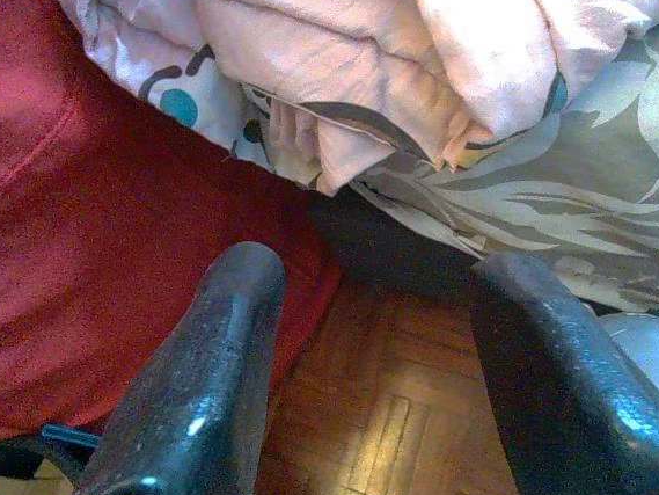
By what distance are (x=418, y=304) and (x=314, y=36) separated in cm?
42.4

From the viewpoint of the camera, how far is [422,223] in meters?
0.399

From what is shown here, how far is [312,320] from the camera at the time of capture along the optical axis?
23.94 inches

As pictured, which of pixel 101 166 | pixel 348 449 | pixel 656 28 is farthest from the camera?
pixel 348 449

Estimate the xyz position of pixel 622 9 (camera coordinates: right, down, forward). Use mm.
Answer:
(131, -106, 201)

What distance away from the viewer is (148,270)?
0.401 metres

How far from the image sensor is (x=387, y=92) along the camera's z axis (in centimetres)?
25.0

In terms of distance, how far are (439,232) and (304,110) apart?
0.180 m

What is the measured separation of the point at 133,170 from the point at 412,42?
245 millimetres

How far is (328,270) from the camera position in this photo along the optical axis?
61.4 centimetres

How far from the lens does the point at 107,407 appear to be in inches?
16.00

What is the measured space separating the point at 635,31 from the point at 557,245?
0.529 ft

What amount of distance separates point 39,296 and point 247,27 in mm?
233

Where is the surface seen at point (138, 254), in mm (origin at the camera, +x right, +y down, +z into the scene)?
(-160, 6, 389)

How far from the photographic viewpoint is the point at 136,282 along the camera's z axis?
39.3 centimetres

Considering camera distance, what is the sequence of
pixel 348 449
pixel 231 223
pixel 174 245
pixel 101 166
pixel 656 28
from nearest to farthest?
pixel 656 28, pixel 101 166, pixel 174 245, pixel 231 223, pixel 348 449

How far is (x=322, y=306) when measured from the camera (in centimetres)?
61.6

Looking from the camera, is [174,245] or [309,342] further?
[309,342]

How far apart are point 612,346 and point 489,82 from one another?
172mm

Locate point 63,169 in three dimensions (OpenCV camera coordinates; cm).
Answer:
(-17.8, -5.2, 31.1)

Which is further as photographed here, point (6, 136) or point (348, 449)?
point (348, 449)

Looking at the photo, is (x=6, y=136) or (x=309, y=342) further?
(x=309, y=342)

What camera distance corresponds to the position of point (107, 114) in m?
0.330
